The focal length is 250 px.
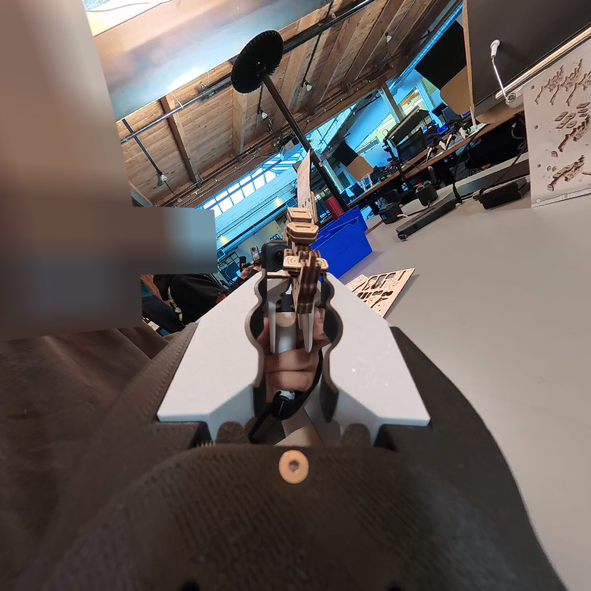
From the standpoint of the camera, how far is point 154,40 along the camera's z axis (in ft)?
6.37

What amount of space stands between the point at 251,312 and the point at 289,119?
6.915 feet

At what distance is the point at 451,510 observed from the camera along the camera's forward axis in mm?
44

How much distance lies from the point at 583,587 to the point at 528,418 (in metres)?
0.07

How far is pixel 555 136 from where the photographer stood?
31.9 centimetres

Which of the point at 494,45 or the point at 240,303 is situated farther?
the point at 494,45

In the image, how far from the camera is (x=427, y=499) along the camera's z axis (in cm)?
4.6

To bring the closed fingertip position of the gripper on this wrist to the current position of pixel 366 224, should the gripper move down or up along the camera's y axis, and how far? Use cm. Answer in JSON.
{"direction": "up", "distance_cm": 30.5}

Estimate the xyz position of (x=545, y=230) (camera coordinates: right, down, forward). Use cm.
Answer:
(29.4, -7.6, 29.1)

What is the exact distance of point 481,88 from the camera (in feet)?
1.31

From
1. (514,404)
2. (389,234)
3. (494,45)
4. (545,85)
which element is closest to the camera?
(514,404)

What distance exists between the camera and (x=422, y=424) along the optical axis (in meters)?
0.06

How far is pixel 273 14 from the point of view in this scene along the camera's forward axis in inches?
85.60

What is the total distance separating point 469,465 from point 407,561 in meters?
0.03

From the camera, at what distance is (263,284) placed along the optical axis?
12.3cm

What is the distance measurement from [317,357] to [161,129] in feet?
16.56

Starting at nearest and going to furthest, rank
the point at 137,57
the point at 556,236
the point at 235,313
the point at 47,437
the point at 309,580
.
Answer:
the point at 309,580 < the point at 235,313 < the point at 47,437 < the point at 556,236 < the point at 137,57

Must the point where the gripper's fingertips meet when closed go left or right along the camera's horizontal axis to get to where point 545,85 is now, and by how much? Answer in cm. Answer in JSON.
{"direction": "right", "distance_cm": 32.1}

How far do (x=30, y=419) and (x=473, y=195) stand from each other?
736 mm

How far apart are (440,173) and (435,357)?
2545 mm

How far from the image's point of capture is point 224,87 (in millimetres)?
3451

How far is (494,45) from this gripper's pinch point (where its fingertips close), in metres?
0.51

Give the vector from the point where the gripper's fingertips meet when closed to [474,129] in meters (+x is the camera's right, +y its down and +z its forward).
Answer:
(1.217, -1.114, 1.533)

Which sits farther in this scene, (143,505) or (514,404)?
(514,404)

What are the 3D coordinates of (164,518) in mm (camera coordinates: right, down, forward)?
(-23, 39, 43)

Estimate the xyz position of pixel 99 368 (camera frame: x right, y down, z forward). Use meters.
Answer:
(-0.201, 0.075, 0.255)
